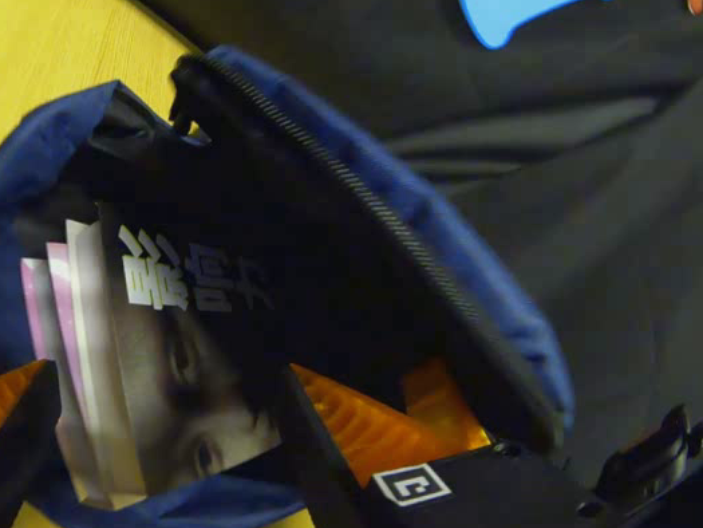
(1) Of the spot at pixel 95,59 and the spot at pixel 359,487, which lies nearer to the camera?
Solution: spot at pixel 359,487
(2) The spot at pixel 512,157: more than 30 inches from the lens or not? Yes or no?
Solution: No.
(3) What is the distance between the camera and the spot at pixel 399,441? (in inches) Round it. Just the number.
Solution: 4
(4) Tell me whether the spot at pixel 339,416 is closer to the camera than the spot at pixel 379,47. Yes or no?
Solution: Yes.
(5) What distance is the spot at pixel 431,47 from the camera at? (in inches) Round it. Just the number.
Solution: 16
(6) From the spot at pixel 399,441, how far is the spot at pixel 431,47? (in inches) Round it. Just the number.
Solution: 17
